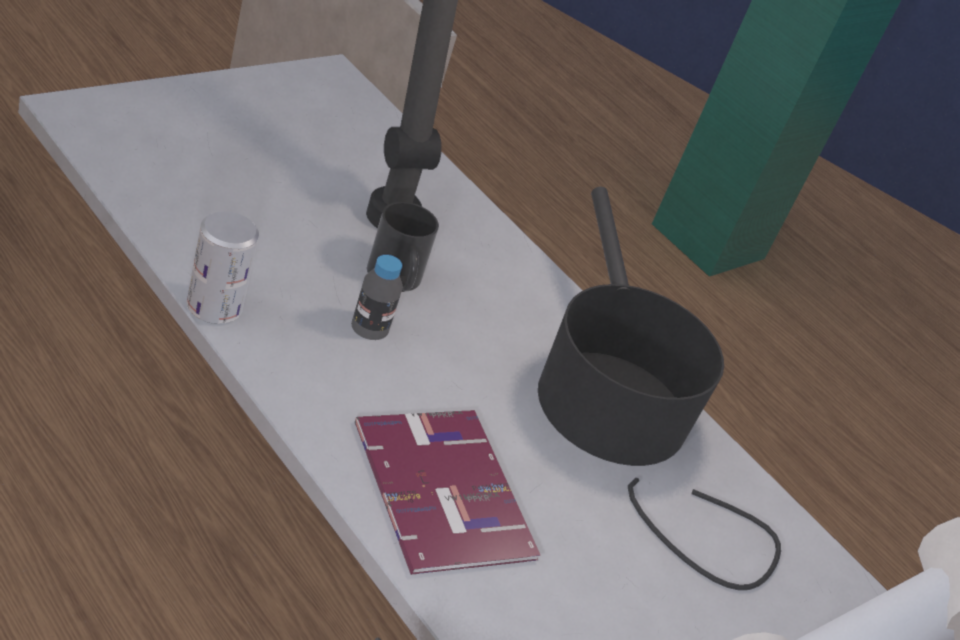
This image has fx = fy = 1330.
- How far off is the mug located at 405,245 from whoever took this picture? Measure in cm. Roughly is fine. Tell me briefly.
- I'd estimate 165 centimetres.
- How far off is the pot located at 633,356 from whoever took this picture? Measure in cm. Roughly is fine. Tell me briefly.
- I'd estimate 171 centimetres.
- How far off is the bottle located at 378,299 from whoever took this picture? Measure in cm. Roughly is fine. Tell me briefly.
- I'd estimate 157 centimetres.
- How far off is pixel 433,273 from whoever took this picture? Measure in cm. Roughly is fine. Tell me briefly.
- I'd estimate 175 centimetres.
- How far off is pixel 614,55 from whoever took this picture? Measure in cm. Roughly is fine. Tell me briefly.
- I'd estimate 395 centimetres.
